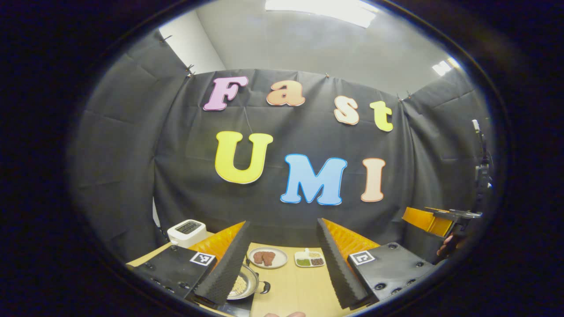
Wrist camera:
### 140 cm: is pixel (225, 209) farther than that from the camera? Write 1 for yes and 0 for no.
0

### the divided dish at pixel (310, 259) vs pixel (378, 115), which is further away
Pixel (378, 115)

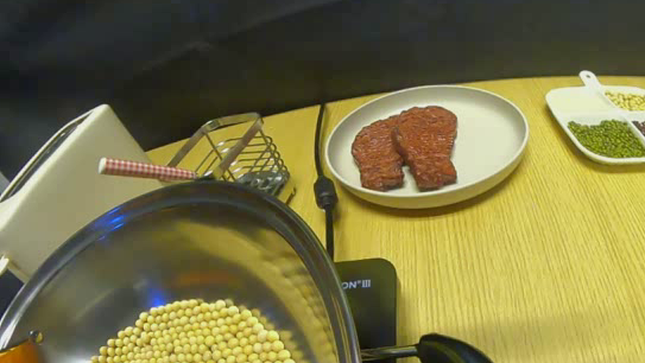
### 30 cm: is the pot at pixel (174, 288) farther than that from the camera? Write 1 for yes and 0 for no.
0

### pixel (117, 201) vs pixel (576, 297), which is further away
Pixel (117, 201)

